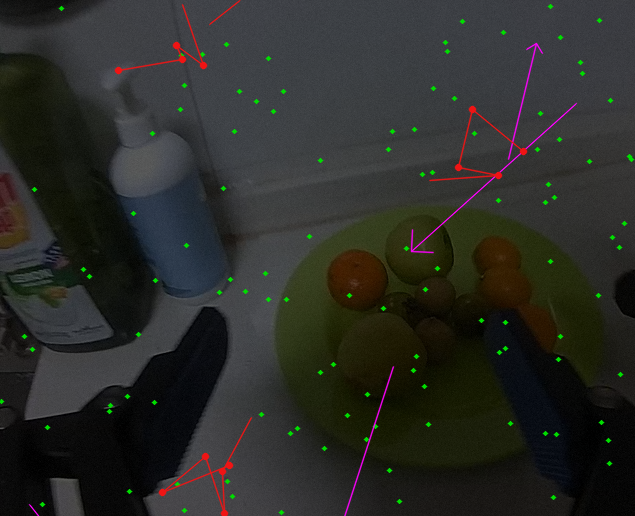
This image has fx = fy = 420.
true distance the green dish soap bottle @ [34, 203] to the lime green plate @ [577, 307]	35 centimeters.
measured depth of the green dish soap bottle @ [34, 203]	21 centimeters.
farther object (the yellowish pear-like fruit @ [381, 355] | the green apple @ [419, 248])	The green apple.
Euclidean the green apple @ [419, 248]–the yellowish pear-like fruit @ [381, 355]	9 centimeters.
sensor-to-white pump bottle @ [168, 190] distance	25 centimeters.
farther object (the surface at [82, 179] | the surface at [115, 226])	The surface at [115, 226].
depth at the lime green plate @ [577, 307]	25 centimeters.
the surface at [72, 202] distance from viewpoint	23 centimeters.
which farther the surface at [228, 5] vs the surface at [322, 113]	The surface at [322, 113].
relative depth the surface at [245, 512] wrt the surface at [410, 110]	-13 centimeters.
